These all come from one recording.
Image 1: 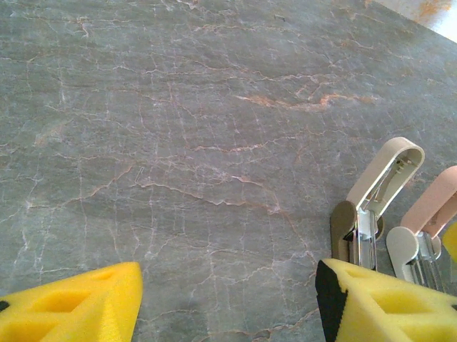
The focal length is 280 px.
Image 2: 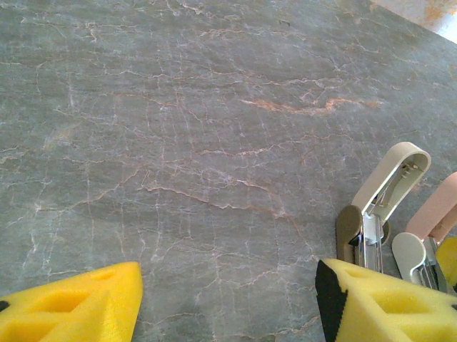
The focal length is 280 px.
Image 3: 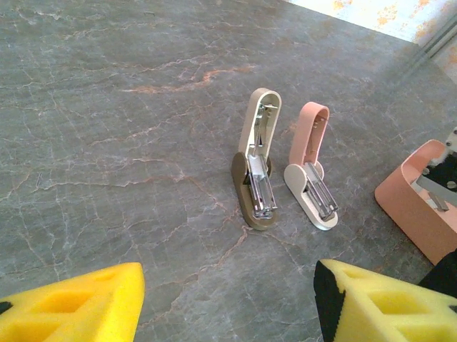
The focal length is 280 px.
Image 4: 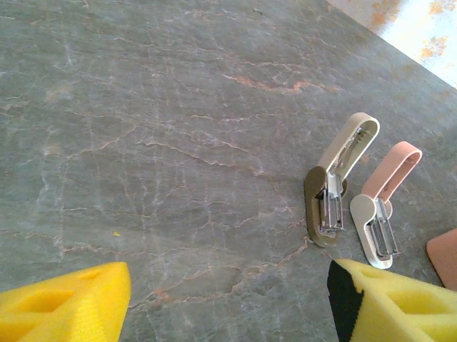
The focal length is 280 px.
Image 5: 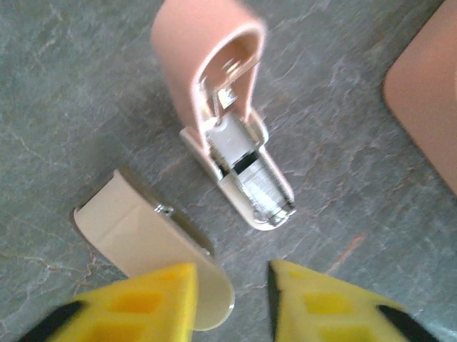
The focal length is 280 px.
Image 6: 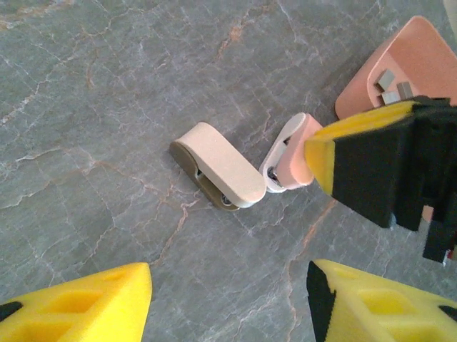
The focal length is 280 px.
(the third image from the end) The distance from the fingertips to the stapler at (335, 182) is 0.180 metres.
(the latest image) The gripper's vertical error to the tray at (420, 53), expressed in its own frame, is 0.057 metres up.
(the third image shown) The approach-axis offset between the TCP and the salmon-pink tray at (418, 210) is 0.157 metres.
